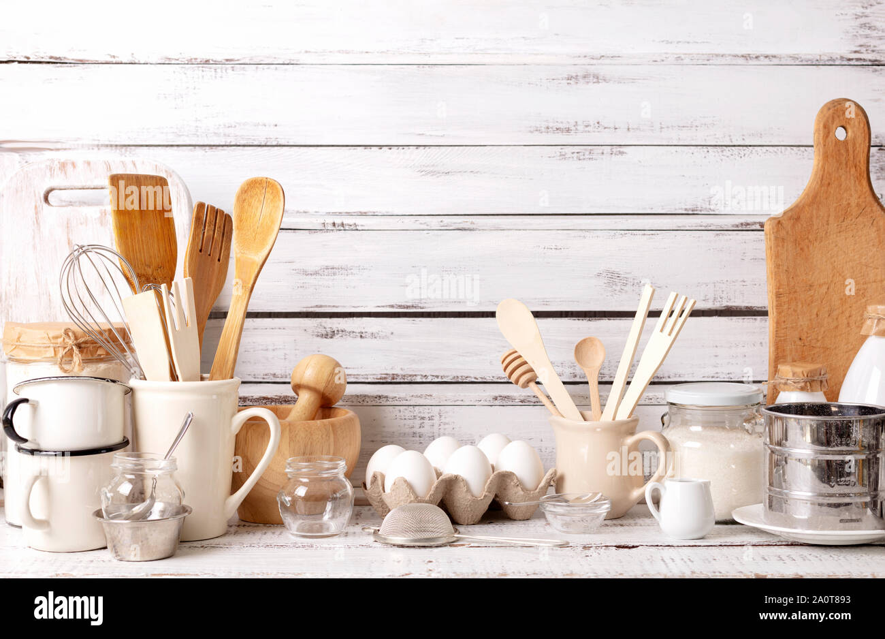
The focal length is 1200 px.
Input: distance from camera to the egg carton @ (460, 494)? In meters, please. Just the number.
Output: 1.090
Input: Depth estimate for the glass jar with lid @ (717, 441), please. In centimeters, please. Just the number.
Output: 111.1
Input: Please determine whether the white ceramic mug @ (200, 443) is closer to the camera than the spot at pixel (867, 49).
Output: Yes
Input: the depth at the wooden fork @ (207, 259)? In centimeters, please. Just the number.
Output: 113.5
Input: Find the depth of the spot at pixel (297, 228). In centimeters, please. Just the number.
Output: 123.6
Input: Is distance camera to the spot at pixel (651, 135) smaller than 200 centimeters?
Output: Yes
